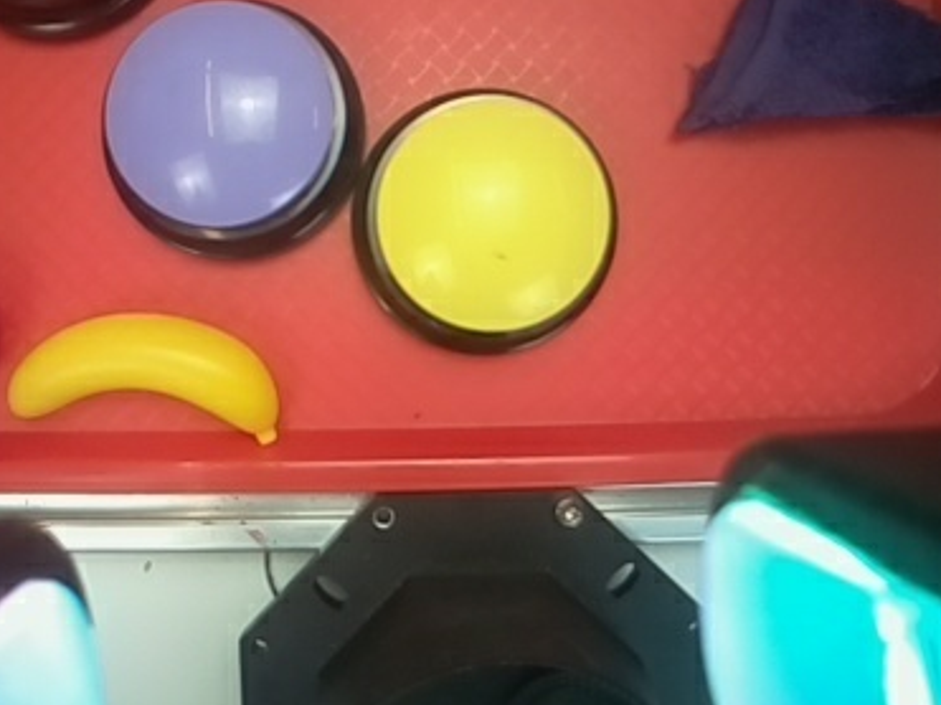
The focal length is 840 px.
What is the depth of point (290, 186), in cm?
25.2
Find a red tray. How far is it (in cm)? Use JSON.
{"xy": [759, 262], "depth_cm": 28.4}
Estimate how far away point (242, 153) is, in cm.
25.2
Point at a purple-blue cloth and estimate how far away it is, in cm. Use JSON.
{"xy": [856, 46], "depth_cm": 27.9}
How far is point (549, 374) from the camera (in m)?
0.280
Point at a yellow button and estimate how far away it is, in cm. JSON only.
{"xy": [493, 214], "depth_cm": 25.0}
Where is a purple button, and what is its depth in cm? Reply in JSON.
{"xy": [227, 112], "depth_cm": 25.2}
